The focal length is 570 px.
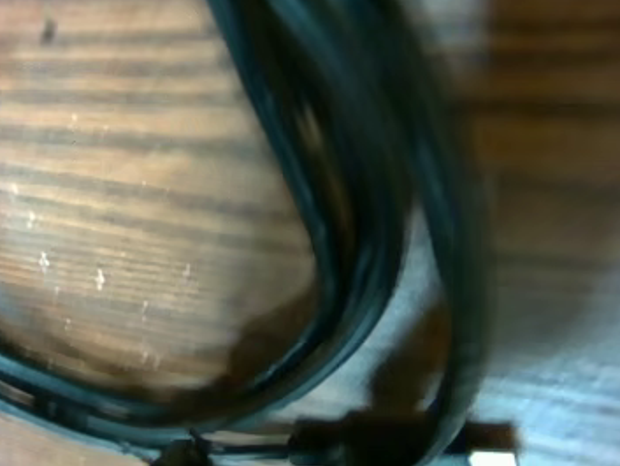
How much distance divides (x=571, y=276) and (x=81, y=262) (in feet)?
0.27

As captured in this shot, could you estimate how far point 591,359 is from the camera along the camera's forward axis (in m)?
0.08

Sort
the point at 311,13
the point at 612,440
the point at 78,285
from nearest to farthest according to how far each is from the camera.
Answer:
the point at 311,13, the point at 612,440, the point at 78,285

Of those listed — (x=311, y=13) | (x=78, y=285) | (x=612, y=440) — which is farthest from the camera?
(x=78, y=285)

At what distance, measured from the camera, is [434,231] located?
0.07 m

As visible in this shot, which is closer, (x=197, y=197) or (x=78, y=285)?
(x=197, y=197)

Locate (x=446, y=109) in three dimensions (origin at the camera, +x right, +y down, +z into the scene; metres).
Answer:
(0.016, -0.014, 0.067)

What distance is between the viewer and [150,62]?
76 millimetres

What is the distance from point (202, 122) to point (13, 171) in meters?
0.04

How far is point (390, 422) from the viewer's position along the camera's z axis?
10.1 cm

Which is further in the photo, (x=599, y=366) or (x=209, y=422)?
(x=209, y=422)

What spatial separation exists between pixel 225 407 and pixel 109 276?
3.4 centimetres

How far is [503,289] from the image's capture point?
7.8 cm

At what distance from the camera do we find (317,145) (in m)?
0.07

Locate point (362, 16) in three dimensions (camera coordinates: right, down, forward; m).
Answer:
(0.006, -0.023, 0.064)

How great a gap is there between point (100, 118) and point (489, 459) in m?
0.08

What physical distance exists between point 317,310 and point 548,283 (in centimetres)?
3.3

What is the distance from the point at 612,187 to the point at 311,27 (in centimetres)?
3.9

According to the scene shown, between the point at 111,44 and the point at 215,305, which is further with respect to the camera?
the point at 215,305

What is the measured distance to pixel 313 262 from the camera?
0.09 meters

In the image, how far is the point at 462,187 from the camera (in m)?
0.07

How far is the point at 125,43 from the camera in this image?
0.08 m

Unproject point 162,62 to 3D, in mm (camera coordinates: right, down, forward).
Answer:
(-20, -23, 76)
